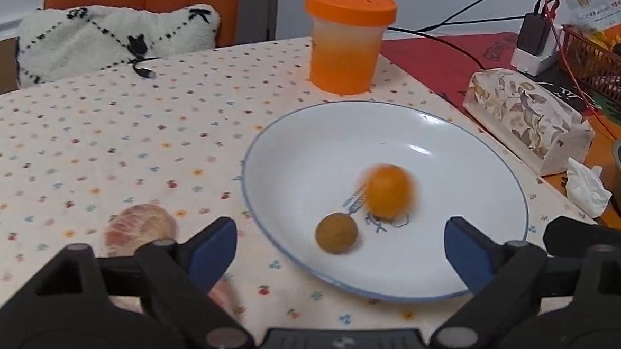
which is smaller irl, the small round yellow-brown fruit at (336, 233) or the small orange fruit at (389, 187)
The small round yellow-brown fruit.

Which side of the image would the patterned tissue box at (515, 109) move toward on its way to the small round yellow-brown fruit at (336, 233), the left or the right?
Left.

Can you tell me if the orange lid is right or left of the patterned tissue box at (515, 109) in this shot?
Left.

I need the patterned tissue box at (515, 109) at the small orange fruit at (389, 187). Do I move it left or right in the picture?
Left.

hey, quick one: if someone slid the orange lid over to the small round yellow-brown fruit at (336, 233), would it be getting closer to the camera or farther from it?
Closer.

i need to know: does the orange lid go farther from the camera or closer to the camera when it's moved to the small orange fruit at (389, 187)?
Closer.

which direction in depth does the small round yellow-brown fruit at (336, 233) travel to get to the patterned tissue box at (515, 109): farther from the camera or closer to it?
Farther.

